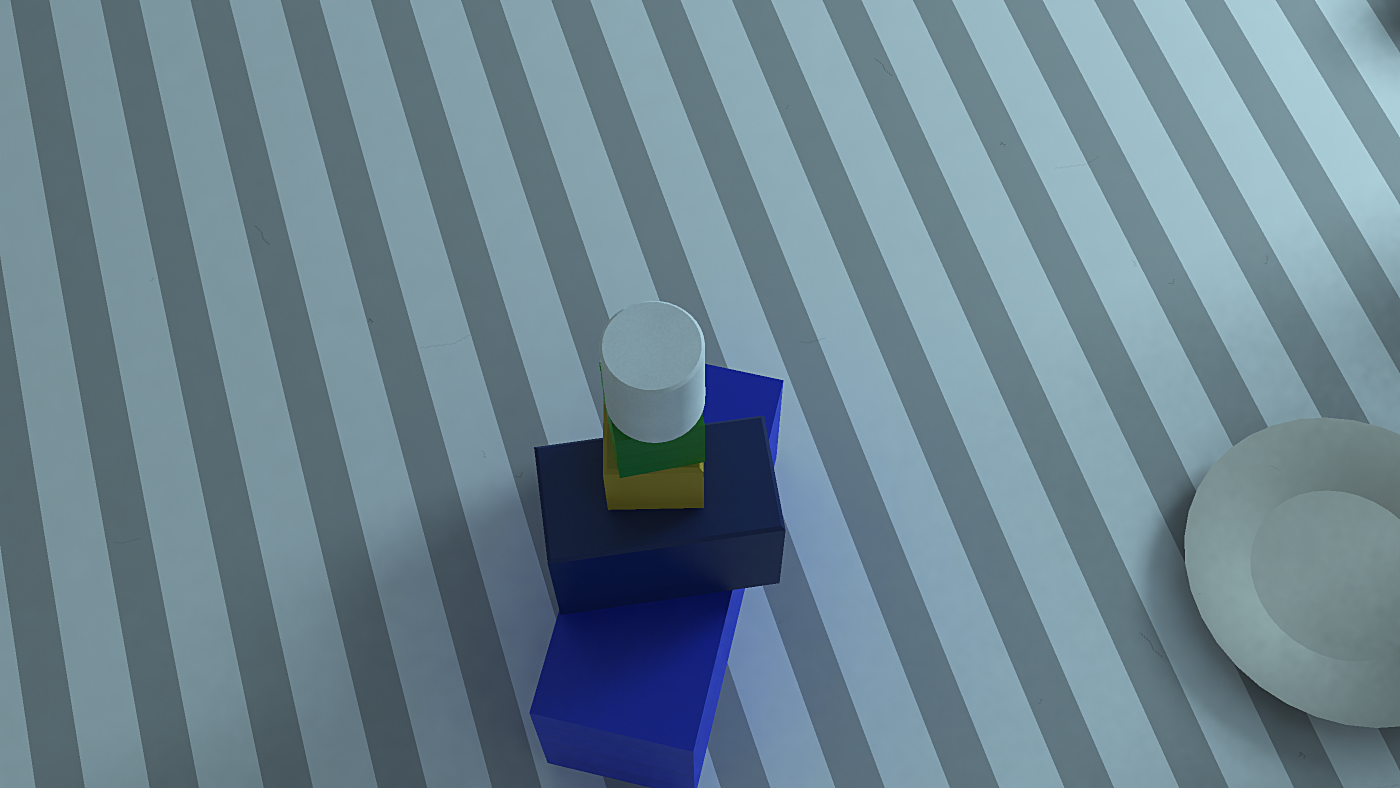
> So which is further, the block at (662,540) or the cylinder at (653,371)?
I think the block.
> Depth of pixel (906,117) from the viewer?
Approximately 83.4 cm.
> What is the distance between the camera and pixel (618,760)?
65.5 cm from the camera.
